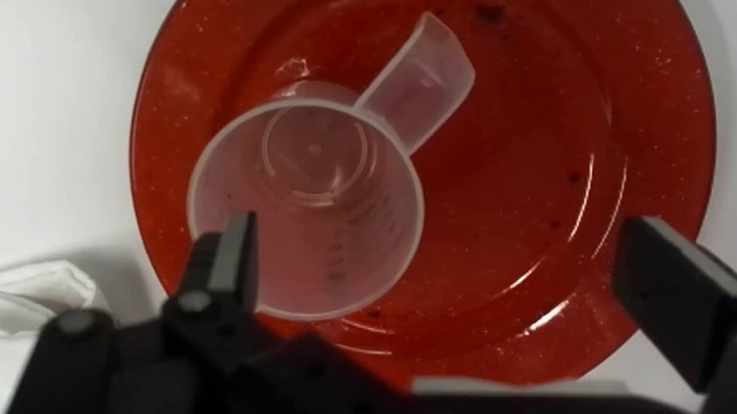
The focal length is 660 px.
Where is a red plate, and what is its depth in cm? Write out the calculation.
Pixel: (573, 146)
Opposite edges: (168, 14), (698, 228)
Span in the image = sqrt((698 - 168)**2 + (228 - 14)**2) = 572 px
Physical span ~ 24.8 cm
Distance = focal length * physical span / span in the image = 660 * 24.8 / 572 = 28.6 cm
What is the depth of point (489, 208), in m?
0.312
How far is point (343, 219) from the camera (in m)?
0.304
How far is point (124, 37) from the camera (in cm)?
31.1
